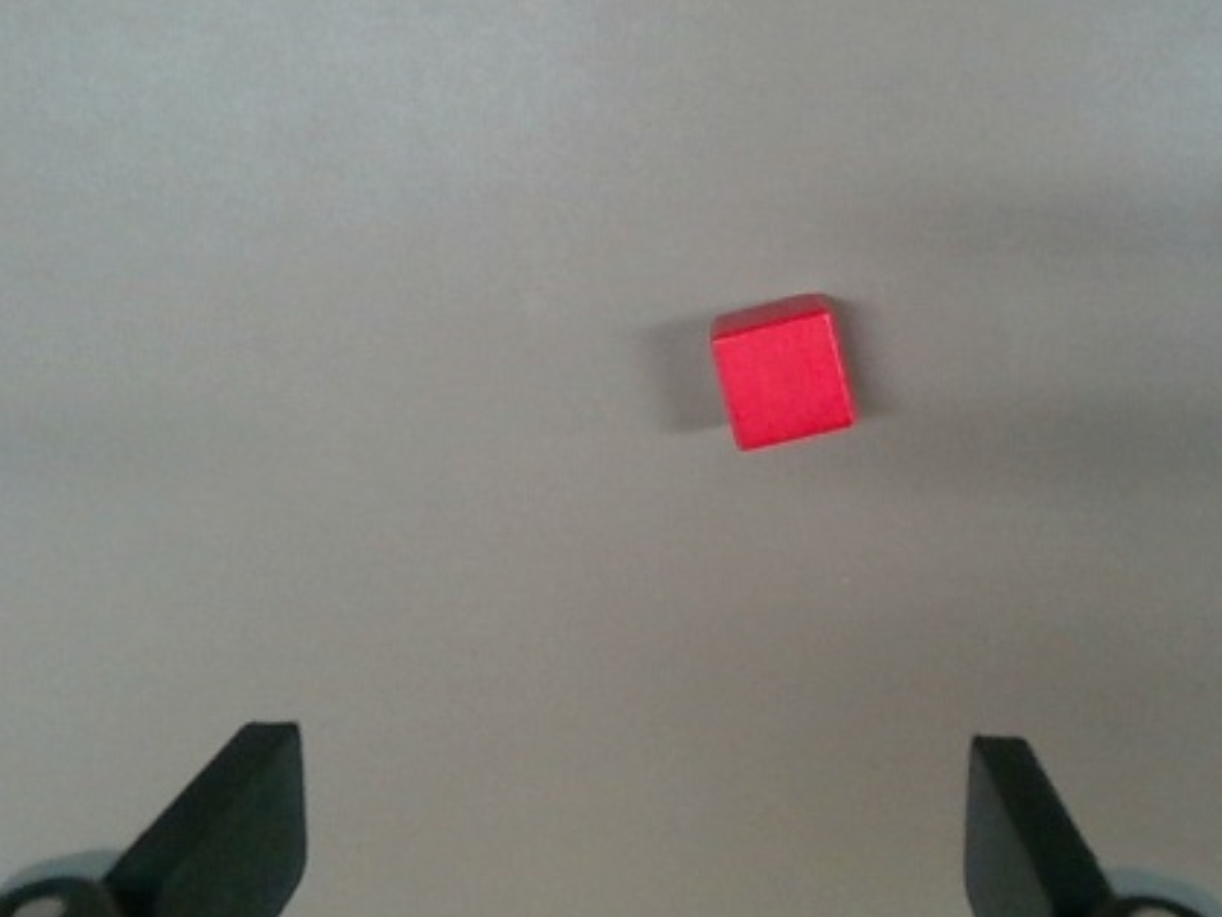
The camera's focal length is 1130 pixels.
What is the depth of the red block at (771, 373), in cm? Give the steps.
Physical size ≈ 4.8 cm
Endpoints: (723, 385), (839, 358)
Size in the image = √((839 − 723)² + (385 − 358)²) = 119 px
Depth = focal length × physical size / size in the image = 1130 × 4.8 / 119 = 45.6 cm
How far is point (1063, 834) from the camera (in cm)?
12.3
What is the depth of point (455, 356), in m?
0.511
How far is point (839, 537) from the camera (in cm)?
52.5
